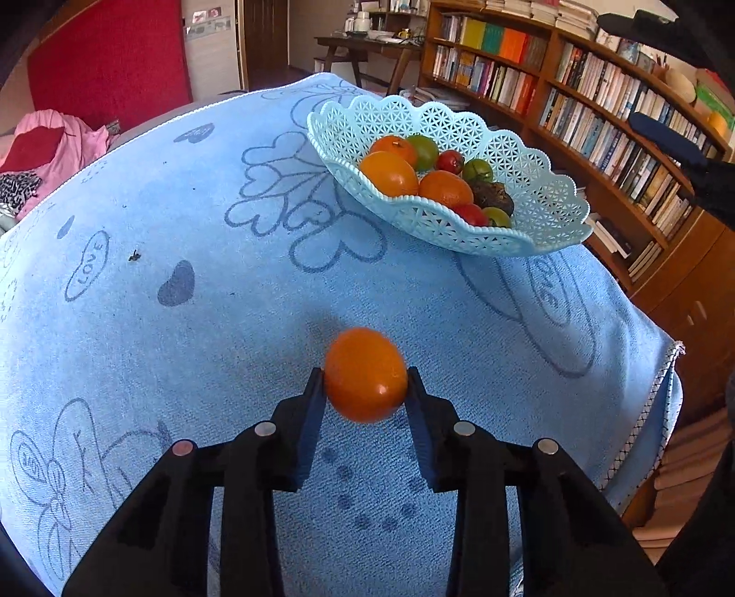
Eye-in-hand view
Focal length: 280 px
Operator: Does the part of the basket at (550, 214) lie within pixel columns 0 to width / 2?
Robot: no
Operator: Which way should the camera turn, right or left, for the basket at (550, 214) to leave the frame before whatever is at the centre of the current view does?
Robot: left
